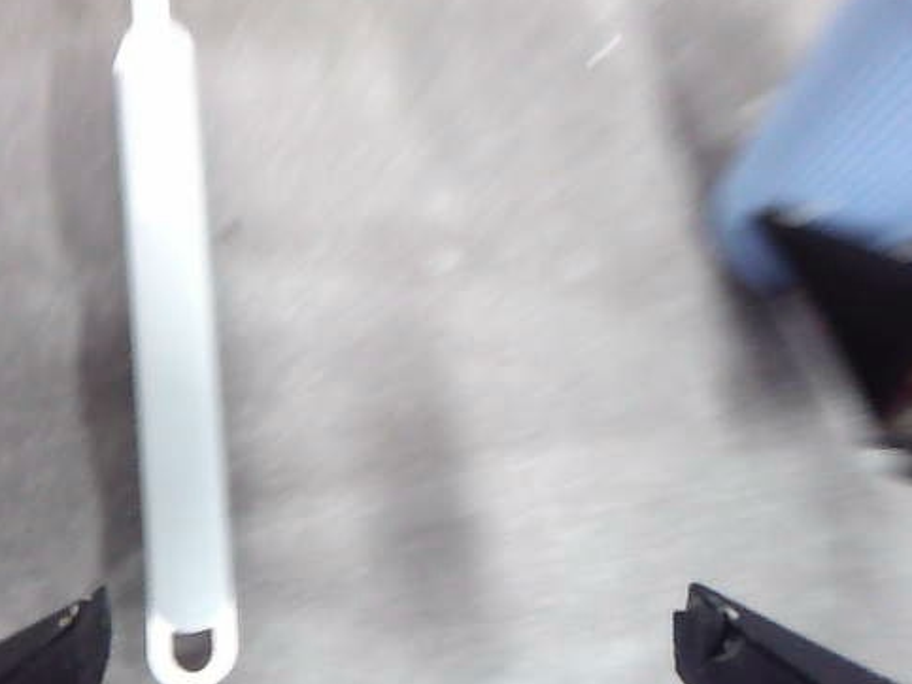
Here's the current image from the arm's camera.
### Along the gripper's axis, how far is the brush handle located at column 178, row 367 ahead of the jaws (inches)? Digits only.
3.6

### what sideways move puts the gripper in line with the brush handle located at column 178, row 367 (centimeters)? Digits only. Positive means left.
5.4

